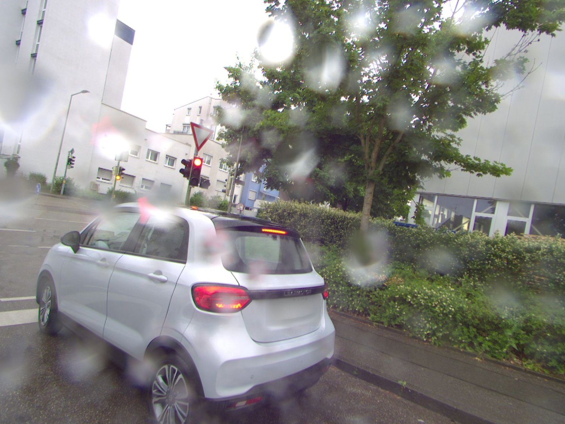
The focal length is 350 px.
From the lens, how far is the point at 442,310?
5423 mm

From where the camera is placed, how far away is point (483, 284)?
22.5ft

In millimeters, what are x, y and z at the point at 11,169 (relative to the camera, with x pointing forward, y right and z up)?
(26995, -21654, 3269)

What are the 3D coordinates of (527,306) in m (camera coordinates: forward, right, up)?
(5.65, 3.87, -1.44)

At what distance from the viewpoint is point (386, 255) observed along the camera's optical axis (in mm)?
8112

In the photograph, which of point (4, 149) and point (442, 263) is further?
point (4, 149)

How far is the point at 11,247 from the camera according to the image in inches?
335

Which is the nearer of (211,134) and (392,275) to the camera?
(392,275)

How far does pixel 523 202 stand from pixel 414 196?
781 centimetres

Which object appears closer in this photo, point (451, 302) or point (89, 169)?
point (451, 302)

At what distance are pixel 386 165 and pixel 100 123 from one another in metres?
33.6

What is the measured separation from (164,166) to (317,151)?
117 feet

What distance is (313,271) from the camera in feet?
10.5

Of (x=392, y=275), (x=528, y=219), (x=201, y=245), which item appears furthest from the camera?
(x=528, y=219)

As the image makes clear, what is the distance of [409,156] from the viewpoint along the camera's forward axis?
310 inches

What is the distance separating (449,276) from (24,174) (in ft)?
109

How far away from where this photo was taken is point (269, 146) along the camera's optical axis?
1760cm

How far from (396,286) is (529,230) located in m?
11.1

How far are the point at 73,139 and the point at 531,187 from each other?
113ft

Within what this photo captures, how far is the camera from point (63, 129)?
3069 cm

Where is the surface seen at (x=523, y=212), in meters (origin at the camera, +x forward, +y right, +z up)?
(17.27, 11.57, -0.06)

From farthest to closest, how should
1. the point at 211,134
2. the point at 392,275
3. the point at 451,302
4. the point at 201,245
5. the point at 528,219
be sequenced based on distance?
the point at 528,219 → the point at 211,134 → the point at 392,275 → the point at 451,302 → the point at 201,245

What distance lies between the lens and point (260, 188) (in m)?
56.4
